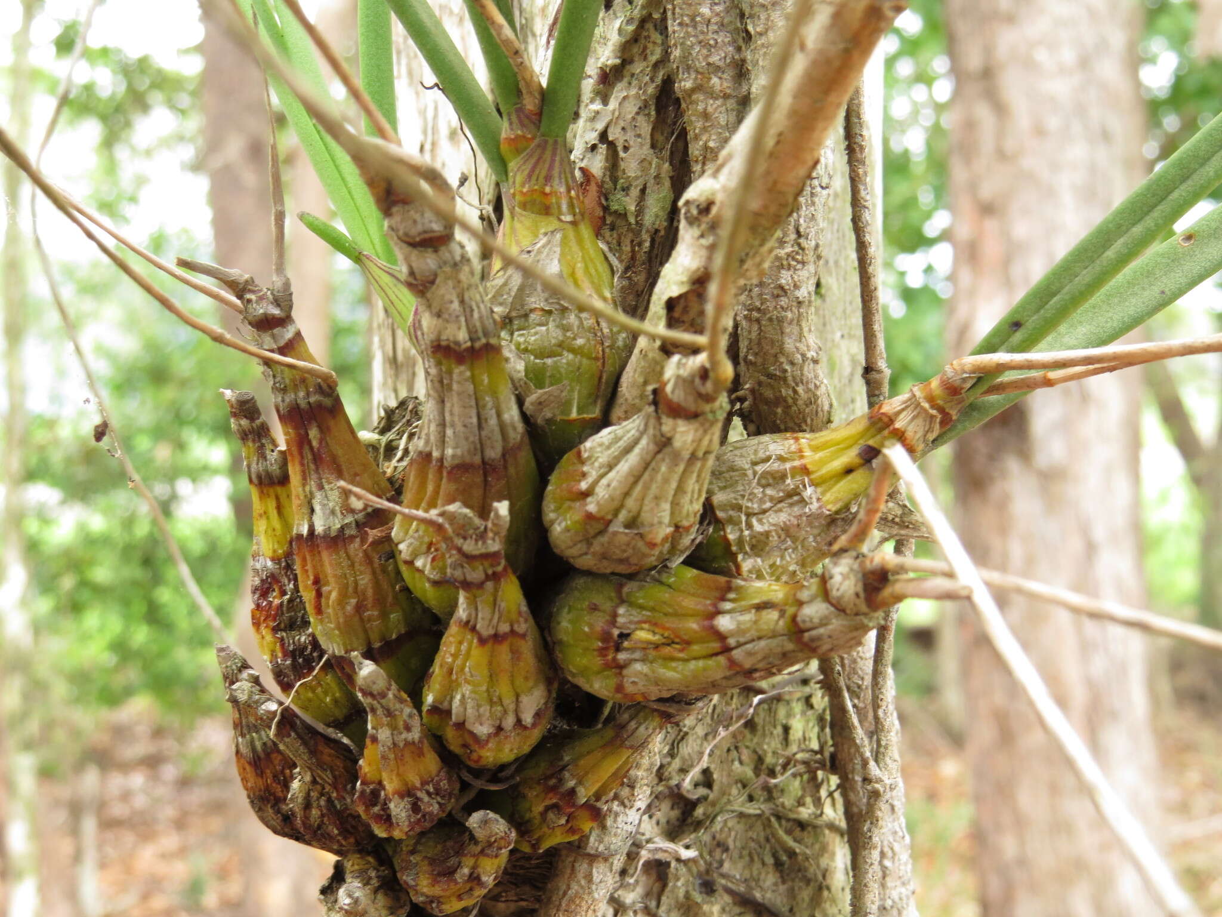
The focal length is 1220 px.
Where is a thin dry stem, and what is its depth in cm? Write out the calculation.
Location: (123, 459)
Opposite edges: (36, 224), (222, 642)
Apparent size = √((222 − 36)² + (642 − 224)²) = 458 px
Real size ≈ 6.3 cm
Distance = focal length × real size ÷ apparent size = 1220 × 6.3 ÷ 458 = 16.8 cm
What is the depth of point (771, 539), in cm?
13.7
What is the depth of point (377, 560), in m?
0.140
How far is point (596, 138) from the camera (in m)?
0.167
